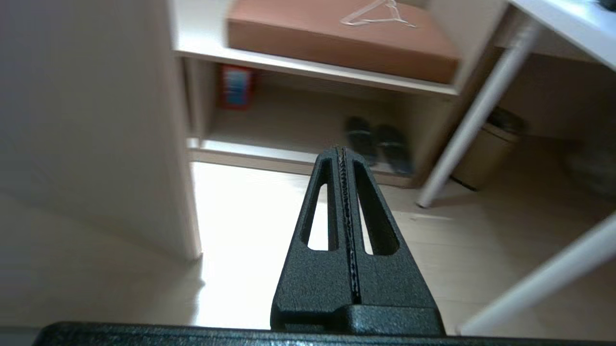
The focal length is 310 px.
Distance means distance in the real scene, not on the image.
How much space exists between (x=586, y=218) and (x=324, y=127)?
1.10 m

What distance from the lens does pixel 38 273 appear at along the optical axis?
2.559 feet

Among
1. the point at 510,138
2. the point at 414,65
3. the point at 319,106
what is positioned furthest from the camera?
the point at 319,106

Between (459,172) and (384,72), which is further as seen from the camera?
(459,172)

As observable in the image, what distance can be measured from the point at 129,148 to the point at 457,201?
1.10 metres

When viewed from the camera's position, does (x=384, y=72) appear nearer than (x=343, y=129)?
Yes

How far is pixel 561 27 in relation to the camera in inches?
21.44

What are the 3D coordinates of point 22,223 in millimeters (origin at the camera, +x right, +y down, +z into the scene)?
(-791, 139, 861)

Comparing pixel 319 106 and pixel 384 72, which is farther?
pixel 319 106

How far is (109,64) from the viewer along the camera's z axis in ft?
1.55

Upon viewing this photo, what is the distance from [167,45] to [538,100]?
1705 mm

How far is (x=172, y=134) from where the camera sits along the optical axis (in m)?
0.55

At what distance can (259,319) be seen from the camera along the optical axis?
793mm

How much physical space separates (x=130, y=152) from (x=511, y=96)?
164.8 centimetres

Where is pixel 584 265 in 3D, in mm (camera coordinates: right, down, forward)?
(454, 151, 502)

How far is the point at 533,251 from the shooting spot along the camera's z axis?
1.07 m

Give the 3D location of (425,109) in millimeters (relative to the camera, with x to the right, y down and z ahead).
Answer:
(415, -226, 1090)

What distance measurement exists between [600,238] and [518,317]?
537mm

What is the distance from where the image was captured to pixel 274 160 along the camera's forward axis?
1134mm

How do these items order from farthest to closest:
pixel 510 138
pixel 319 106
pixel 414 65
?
pixel 319 106
pixel 510 138
pixel 414 65

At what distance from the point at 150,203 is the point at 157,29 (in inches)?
16.60

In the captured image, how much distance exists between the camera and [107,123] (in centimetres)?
56.6

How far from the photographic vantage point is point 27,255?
80.4 cm
